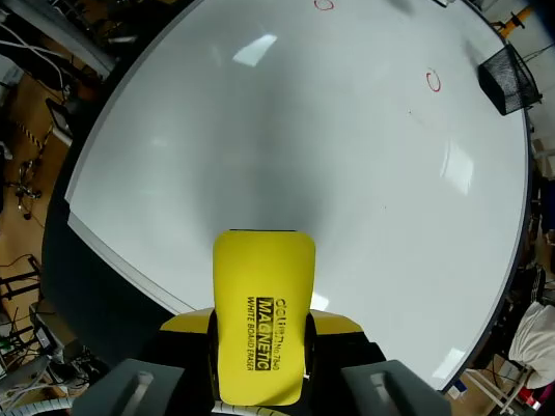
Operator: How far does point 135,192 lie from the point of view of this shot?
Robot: approximately 17.2 cm
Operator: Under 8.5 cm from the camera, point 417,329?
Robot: no
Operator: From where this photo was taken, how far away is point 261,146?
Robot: approximately 17.5 cm
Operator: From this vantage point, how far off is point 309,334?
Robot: approximately 8.5 cm
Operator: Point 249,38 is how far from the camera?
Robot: approximately 17.8 cm
